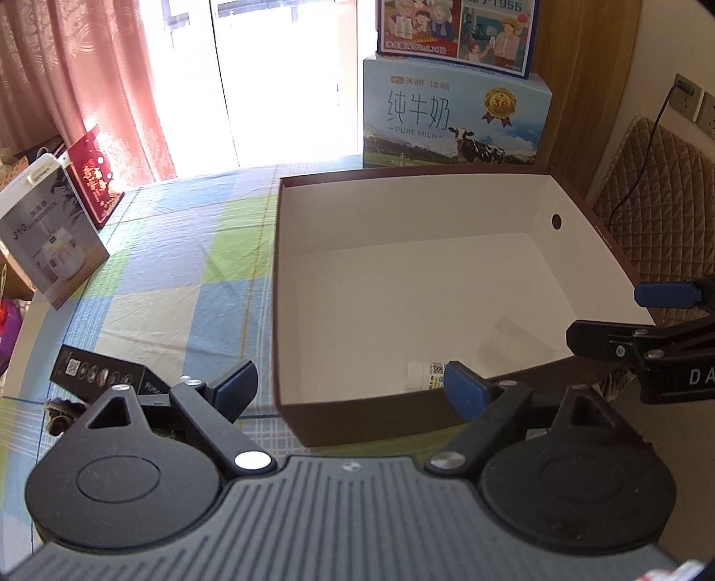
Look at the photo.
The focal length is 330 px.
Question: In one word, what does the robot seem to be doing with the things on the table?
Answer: Tidying

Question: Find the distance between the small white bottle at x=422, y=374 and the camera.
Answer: I'd estimate 11.5 in.

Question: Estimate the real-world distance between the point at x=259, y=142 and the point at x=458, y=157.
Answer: Somewhere around 53.7 in.

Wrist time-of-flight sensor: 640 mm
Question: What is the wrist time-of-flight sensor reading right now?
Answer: It reads 640 mm.

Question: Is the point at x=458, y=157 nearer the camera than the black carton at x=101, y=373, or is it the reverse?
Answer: It looks like the black carton at x=101, y=373 is nearer.

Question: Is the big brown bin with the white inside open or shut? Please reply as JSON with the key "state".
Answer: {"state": "open"}

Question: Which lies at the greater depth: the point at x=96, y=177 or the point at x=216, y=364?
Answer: The more distant is the point at x=96, y=177.

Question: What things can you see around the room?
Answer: There is a plaid-covered table with a brown and white open bin, a few boxes, a pink curtain, a window and a quilted chair back.

